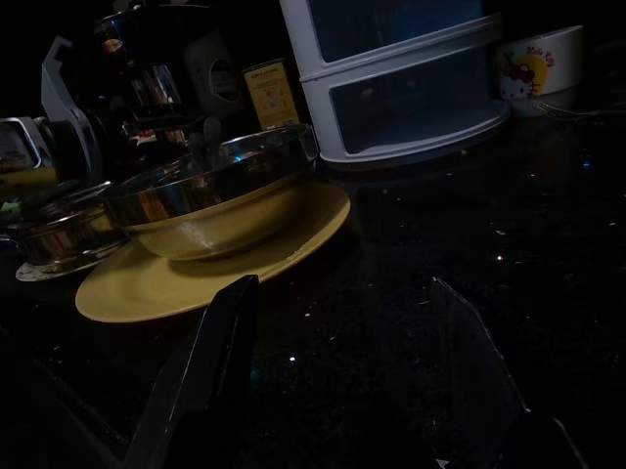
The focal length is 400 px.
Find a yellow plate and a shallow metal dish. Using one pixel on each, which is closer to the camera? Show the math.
Yellow plate: pixel (138, 285), depth ≈ 29.1 cm
Shallow metal dish: pixel (186, 215), depth ≈ 24.3 cm
Depths: 24.3 < 29.1
Closer: shallow metal dish
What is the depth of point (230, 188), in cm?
23.9
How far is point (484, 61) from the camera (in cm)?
46.2
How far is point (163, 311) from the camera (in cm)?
21.6
